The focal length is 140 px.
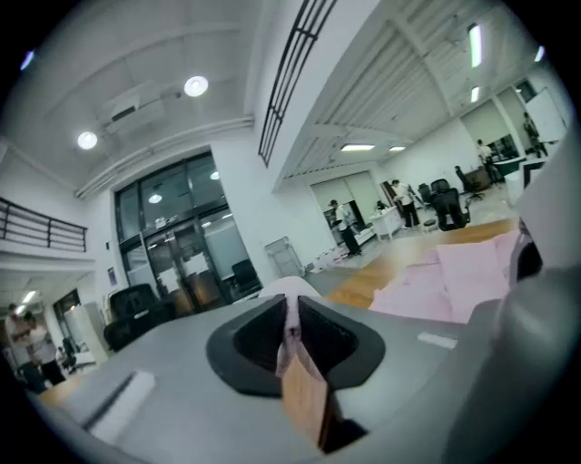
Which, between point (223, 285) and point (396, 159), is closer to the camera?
point (223, 285)

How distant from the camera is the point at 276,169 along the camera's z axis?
284.1 cm

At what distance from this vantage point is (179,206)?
125.50 inches

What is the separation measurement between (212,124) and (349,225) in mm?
4812

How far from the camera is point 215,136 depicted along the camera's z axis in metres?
3.43

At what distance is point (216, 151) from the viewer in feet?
11.07

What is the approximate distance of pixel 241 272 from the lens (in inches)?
125.52

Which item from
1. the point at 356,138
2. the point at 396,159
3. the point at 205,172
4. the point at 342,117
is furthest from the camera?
the point at 396,159

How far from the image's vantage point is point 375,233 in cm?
445.9

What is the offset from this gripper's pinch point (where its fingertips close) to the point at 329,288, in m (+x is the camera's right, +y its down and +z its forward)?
(0.717, 1.001, 2.149)

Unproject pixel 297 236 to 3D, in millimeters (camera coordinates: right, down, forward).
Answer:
(225, 184, 3689)

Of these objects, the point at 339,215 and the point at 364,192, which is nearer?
the point at 339,215

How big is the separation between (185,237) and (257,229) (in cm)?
193.7

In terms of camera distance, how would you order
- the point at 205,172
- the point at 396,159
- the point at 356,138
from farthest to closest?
the point at 396,159, the point at 205,172, the point at 356,138

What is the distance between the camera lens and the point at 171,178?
10.535 ft

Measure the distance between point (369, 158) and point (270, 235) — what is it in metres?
5.00

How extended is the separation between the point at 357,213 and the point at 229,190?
432.7 cm

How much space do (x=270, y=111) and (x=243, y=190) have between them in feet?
6.59

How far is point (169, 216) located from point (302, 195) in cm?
386.9

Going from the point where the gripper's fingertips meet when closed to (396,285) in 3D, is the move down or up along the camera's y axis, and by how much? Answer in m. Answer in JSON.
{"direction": "down", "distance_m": 0.137}

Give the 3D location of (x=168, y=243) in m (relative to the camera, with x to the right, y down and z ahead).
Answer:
(-3.152, 0.369, 2.897)

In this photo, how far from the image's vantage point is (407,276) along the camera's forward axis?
375mm

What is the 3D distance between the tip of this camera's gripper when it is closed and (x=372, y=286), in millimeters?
481

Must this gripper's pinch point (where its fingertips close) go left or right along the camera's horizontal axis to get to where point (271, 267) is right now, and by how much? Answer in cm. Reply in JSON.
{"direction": "left", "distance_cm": 43.4}

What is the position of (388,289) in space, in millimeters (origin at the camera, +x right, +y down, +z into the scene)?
(333, 203, 380)

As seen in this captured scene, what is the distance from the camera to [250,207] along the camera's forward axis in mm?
3454

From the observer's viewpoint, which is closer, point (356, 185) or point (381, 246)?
point (381, 246)
